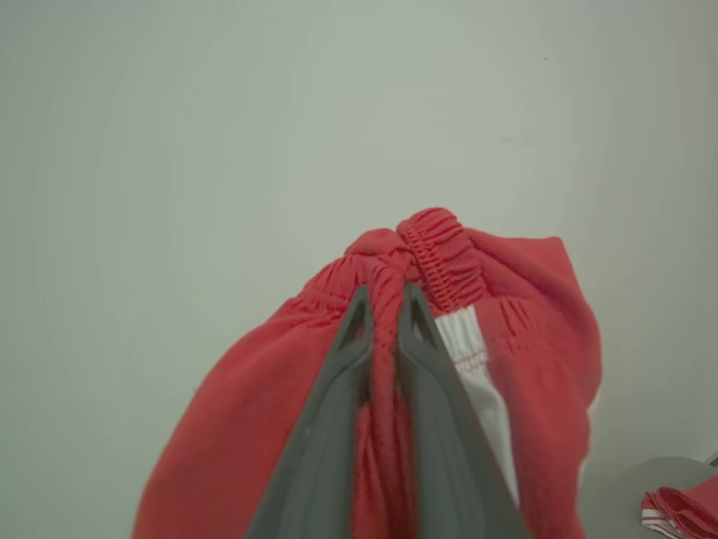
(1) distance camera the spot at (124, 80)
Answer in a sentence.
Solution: That's 0.369 m.
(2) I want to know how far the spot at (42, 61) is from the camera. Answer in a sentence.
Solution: It's roughly 0.343 m from the lens.
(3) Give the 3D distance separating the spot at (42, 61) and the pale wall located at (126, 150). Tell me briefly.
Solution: Estimated: 0.101 m.
